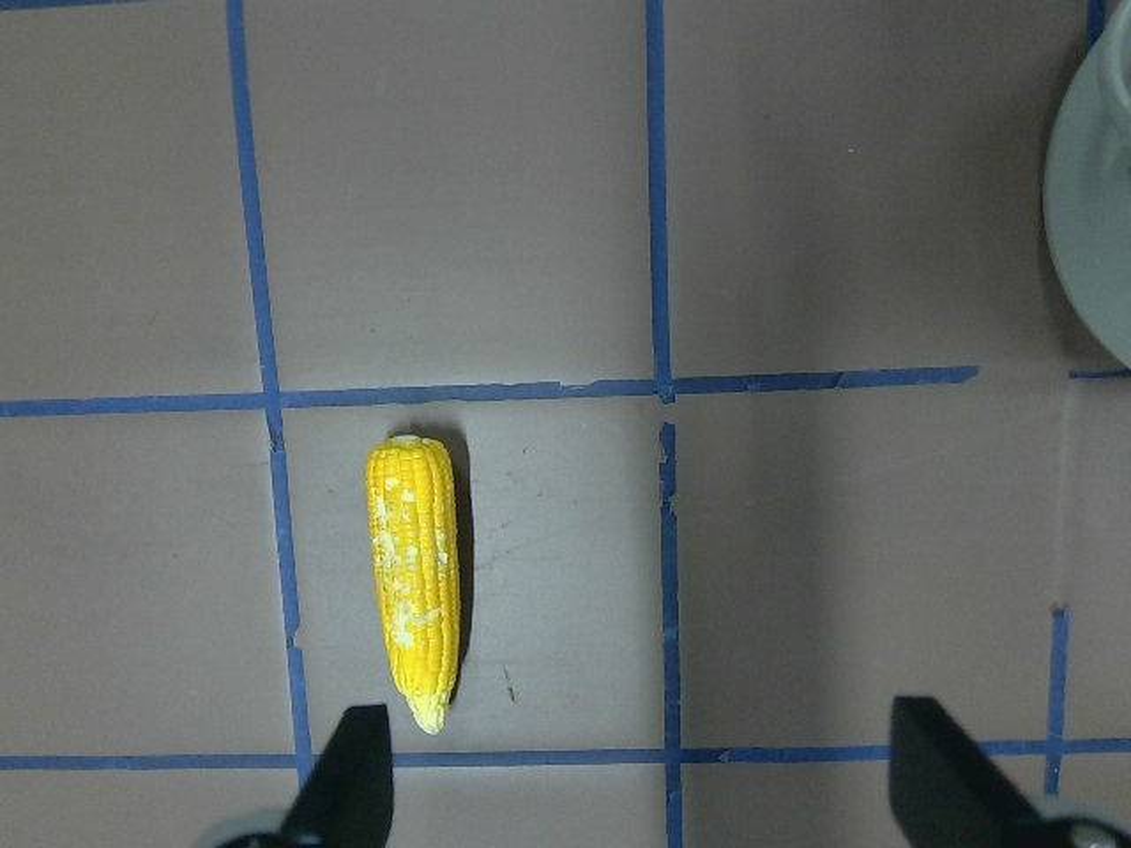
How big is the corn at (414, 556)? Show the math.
Real span: about 18.2 cm
Edges: (407, 435), (425, 731)
Span in the image = sqrt((425 - 407)^2 + (731 - 435)^2) = 297 px
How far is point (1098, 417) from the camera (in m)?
0.48
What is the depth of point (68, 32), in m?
0.47
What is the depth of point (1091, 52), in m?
0.42
